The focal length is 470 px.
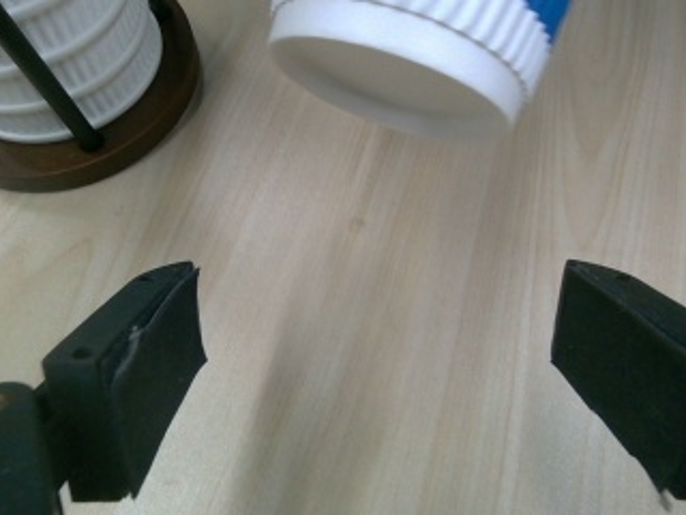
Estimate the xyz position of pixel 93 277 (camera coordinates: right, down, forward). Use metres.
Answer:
(-0.084, 0.007, 0.154)

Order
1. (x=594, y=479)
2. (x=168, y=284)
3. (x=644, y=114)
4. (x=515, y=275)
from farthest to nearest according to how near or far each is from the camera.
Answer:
1. (x=644, y=114)
2. (x=515, y=275)
3. (x=594, y=479)
4. (x=168, y=284)

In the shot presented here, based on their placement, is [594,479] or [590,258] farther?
[590,258]

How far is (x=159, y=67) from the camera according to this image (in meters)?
0.175

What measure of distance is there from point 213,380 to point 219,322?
0.061 ft

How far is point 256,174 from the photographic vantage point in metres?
0.173

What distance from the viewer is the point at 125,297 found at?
8.0 cm

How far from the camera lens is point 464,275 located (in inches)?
6.40

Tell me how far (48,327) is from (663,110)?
251 mm

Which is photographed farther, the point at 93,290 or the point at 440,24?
the point at 93,290

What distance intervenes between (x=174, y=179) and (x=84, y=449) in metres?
0.122

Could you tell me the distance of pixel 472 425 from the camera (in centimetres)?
14.3

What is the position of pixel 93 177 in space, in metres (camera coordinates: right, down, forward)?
(-0.090, -0.029, 0.165)

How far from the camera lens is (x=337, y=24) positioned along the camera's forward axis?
3.21 inches

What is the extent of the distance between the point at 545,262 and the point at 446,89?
0.332ft

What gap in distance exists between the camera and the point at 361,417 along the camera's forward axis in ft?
0.468

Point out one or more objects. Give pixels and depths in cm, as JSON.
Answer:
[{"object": "round wooden holder", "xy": [16, 162], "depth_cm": 15.8}]

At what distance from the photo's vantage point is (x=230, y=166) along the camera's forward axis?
17.4cm
